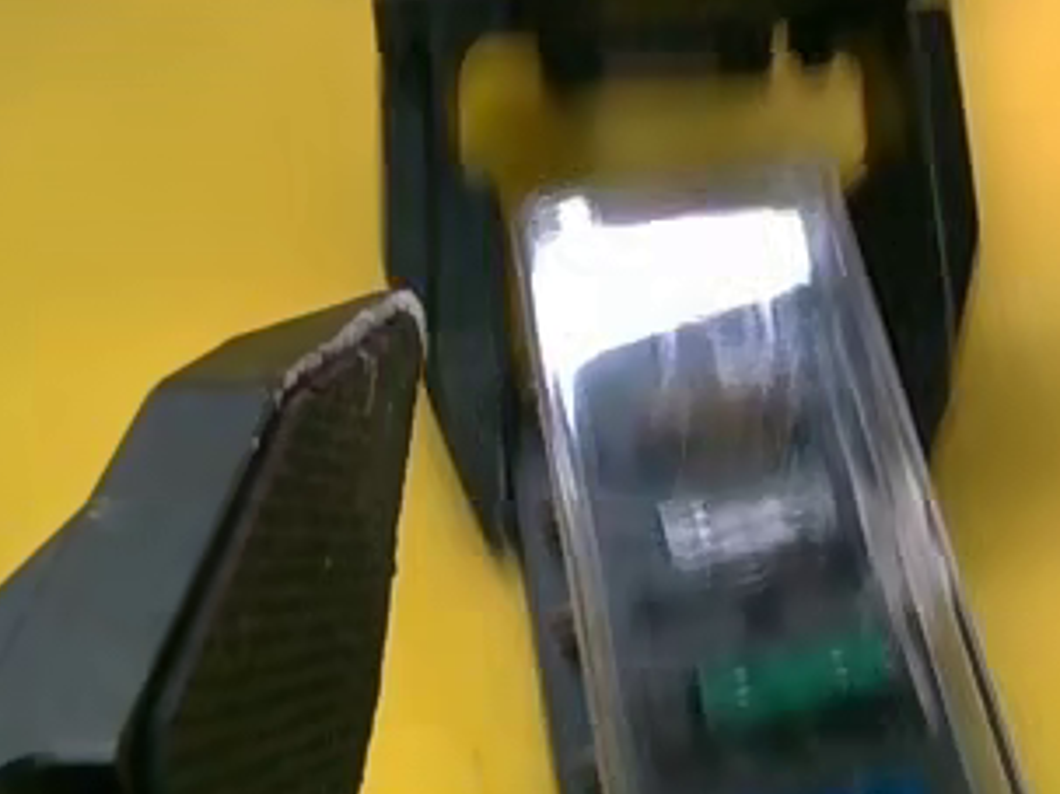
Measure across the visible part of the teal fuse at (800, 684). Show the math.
Actual size ~ 2.1 cm
Opposite edges: (702, 707), (897, 662)
Apparent size = sqrt((897 - 702)**2 + (707 - 662)**2) = 200 px
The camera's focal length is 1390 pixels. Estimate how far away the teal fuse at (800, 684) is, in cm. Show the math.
Depth = focal length * actual size / apparent size = 1390 * 2.1 / 200 = 14.6 cm
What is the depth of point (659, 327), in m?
0.16
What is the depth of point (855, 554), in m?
0.15
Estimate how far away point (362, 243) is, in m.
0.20
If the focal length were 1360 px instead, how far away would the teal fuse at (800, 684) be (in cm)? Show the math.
Depth = focal length * actual size / apparent size = 1360 * 2.1 / 200 = 14.3 cm
